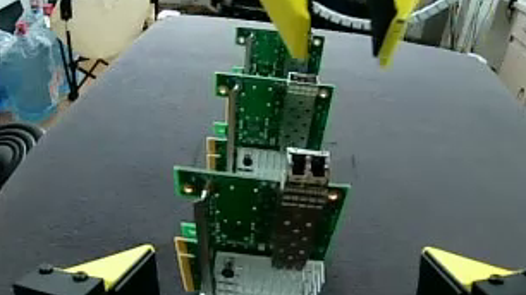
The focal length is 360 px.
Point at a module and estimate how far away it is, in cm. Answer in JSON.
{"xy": [253, 249], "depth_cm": 14.7}
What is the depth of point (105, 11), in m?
1.24
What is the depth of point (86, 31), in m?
1.27
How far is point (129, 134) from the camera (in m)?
0.37
